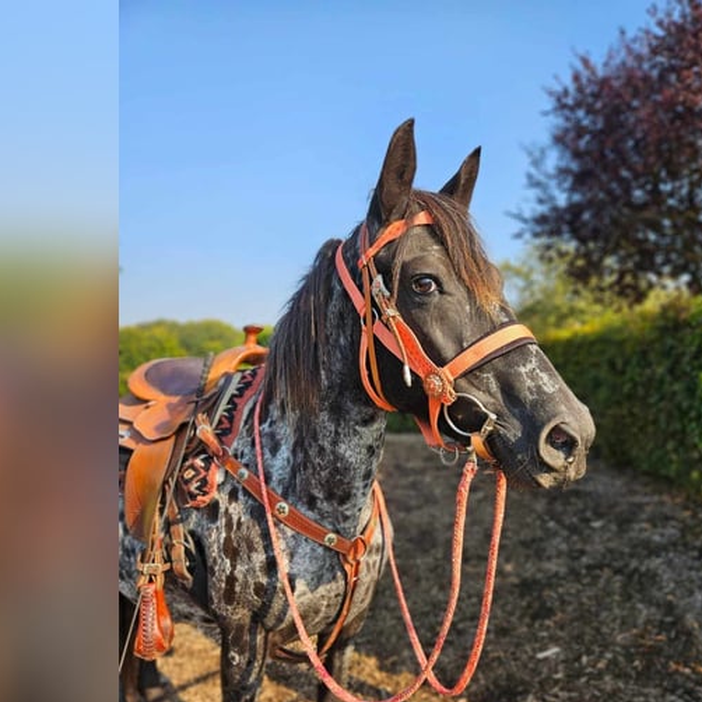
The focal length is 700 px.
Input: Point (x=151, y=634) closer than 20 inches to the lens? True or false?
Output: False
Input: Now find how far the western saddle near (x=161, y=463) is from the stirrup near (x=153, y=620).
Output: Approx. 11.5 inches
Input: Work out how far the western saddle near (x=161, y=463) is from the camera's viewpoint.
Output: Approx. 53.5 inches
Input: Depth order question: does point (x=449, y=309) come after the stirrup near (x=153, y=620) going away from the camera? True or false?
Output: False
